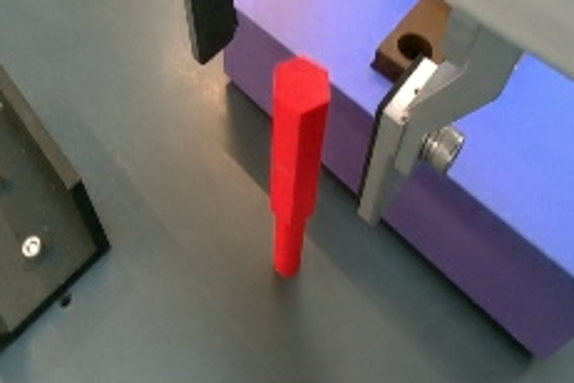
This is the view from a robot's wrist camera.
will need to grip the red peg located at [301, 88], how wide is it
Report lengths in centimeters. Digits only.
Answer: 1.9
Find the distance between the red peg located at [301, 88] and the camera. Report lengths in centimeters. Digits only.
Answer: 13.7
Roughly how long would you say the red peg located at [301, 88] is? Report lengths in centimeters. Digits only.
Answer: 9.4
